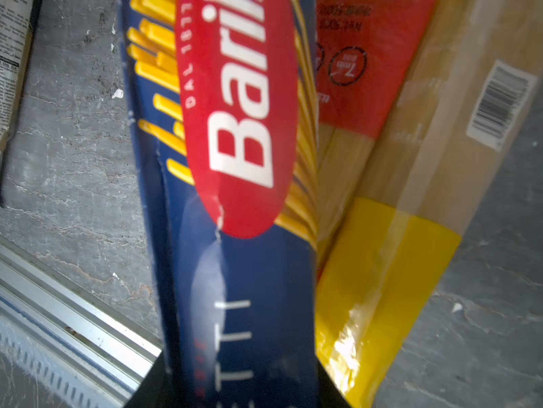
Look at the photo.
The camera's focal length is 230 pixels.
depth of the long blue Barilla spaghetti box near column 239, row 141 (m) ... 0.055
pixel column 78, row 280 camera distance (m) ... 0.219
lens-to-pixel column 112, row 188 distance (m) ... 0.203
pixel column 512, row 13 depth value (m) ... 0.133
more distant: pixel column 160, row 169 or pixel column 113, row 311 ... pixel column 113, row 311
